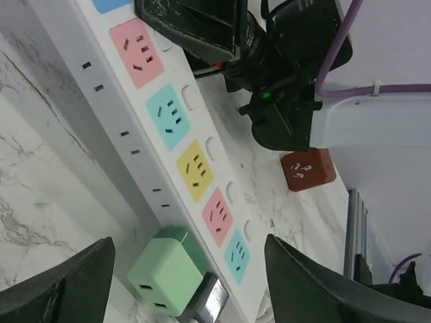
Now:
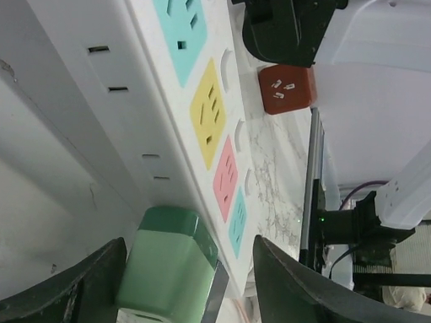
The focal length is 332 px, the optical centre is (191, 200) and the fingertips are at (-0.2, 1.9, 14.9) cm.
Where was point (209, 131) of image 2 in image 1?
[196, 180]
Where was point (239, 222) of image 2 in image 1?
[238, 255]
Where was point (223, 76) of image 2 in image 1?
[208, 151]
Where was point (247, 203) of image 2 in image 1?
[249, 246]
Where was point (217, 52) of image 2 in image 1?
[200, 137]
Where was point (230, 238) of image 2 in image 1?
[227, 262]
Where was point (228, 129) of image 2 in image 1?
[217, 184]
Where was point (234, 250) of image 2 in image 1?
[233, 274]
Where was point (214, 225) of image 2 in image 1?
[206, 244]
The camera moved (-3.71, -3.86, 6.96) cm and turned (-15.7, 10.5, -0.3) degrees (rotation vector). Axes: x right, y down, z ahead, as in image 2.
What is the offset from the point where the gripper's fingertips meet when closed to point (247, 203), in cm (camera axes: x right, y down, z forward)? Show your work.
Same point in image 1: (249, 246)
Lens distortion: small
Without the rotation = (249, 246) rotated by (15.7, -10.5, 0.3) degrees = (187, 154)
Shift in x = 187 − 247 = -60 px
Pixels from centre = 187 − 191 = -4 px
Depth = (focal length × move right − pixels from centre × move ahead) / shift = (332 × (-3.71) − (-4) × 6.96) / (-60) = (-1231.72 − (-27.84)) / (-60) = -1203.88 / (-60) = 20.1 cm
Right of the camera = (x − centre x) × depth / focal length = (247 − 191) × 20.1 / 332 = 3.4 cm
Down from the camera = (y − centre y) × depth / focal length = (203 − 200) × 20.1 / 332 = 0.2 cm
Offset = (right, down, depth) − fingertips = (3.4, 0.2, 20.1) − (-0.2, 1.9, 14.9) = (3.6, -1.7, 5.2) cm
If I closed now, would that point be between the fingertips? no
